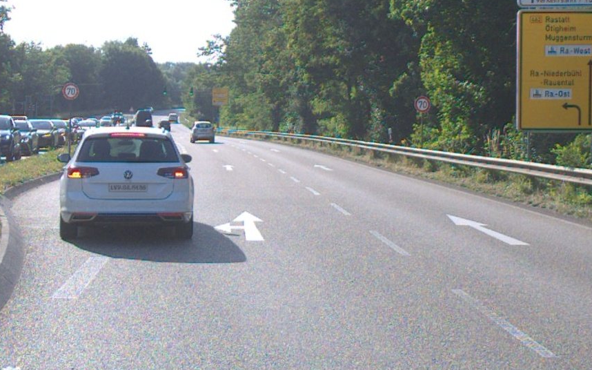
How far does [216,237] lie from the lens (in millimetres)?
15152

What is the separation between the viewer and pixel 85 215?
1330 cm

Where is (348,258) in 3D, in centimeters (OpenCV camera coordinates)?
(59, 80, 1285)

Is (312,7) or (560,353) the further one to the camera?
(312,7)

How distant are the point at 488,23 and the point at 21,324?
3141 centimetres

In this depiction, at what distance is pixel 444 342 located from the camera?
8.16m

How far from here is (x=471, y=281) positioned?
11.2 meters

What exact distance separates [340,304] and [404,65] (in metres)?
47.8

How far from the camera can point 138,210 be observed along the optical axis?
43.8ft

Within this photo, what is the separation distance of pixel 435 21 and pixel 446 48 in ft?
16.7

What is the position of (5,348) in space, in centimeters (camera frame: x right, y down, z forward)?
(-194, 104, 741)

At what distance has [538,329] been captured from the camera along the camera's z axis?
8.66 m

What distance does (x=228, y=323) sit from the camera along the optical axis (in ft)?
28.2

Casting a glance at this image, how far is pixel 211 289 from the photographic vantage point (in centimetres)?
1044

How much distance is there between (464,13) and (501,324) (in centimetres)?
3099

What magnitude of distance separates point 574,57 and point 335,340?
22526mm

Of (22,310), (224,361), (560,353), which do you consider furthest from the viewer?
(22,310)

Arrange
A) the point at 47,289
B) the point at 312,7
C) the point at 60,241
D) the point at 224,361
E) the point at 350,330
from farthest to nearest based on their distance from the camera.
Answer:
the point at 312,7
the point at 60,241
the point at 47,289
the point at 350,330
the point at 224,361

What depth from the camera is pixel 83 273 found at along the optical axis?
11266 millimetres

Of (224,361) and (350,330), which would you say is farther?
(350,330)

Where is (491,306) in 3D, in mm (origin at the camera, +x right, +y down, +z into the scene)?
(1676, 994, 9733)

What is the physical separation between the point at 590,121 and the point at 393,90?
2043 cm

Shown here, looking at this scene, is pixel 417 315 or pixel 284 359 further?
pixel 417 315
